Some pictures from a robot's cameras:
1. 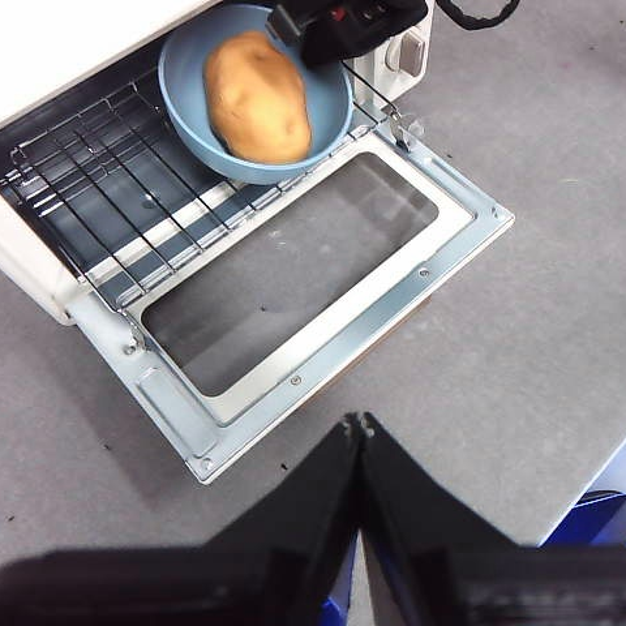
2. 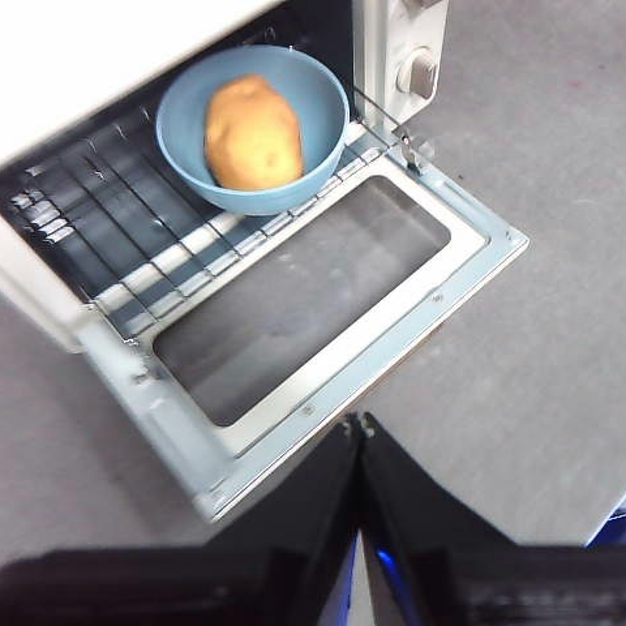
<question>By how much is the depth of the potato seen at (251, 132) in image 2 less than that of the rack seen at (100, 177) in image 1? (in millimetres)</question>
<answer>92 millimetres</answer>
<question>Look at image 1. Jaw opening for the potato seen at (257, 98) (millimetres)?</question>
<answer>~67 millimetres</answer>
